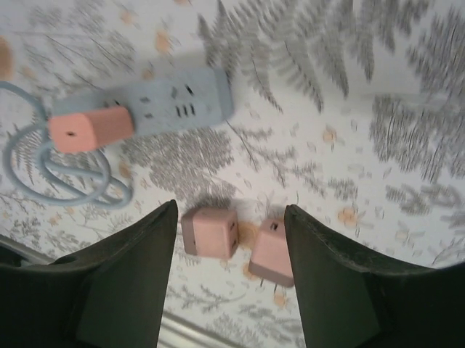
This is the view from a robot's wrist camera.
quick one: does the pale grey-blue power strip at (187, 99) move right or left to get to the pink plug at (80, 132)?
Left
Is the pink plug narrow enough to fit between the fingers when they open to 4 cm? (yes/no)
Yes
